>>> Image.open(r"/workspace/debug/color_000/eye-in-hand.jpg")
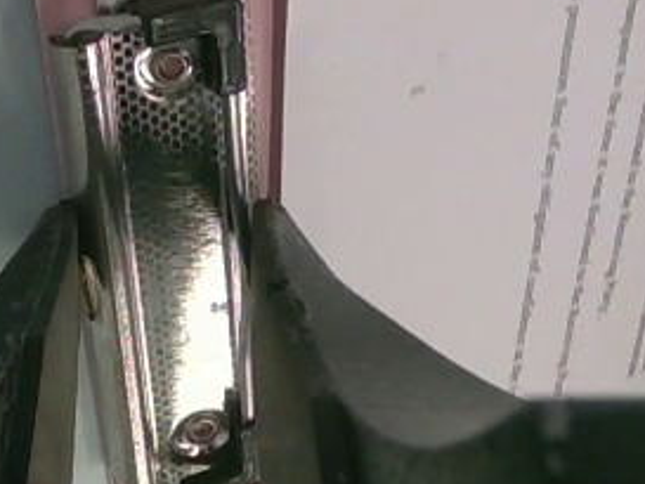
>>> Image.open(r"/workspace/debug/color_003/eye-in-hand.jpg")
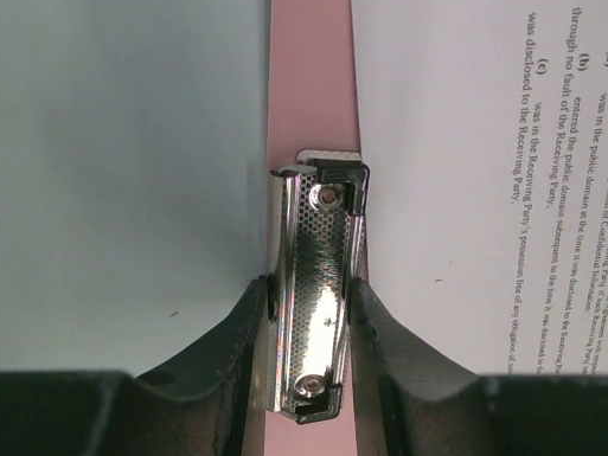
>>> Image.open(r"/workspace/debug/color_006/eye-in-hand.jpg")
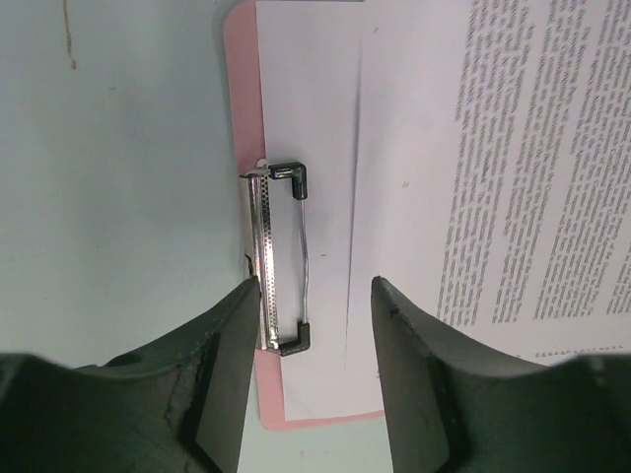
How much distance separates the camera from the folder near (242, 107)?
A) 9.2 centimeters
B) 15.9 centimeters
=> B)
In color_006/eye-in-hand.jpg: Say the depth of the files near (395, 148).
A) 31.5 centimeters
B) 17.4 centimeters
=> B)
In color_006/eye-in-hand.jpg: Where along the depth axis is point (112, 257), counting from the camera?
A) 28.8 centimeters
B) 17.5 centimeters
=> B)
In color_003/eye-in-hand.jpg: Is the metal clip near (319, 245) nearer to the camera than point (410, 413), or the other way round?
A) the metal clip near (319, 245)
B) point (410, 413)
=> B)
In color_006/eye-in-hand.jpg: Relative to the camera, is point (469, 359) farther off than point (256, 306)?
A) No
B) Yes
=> A)
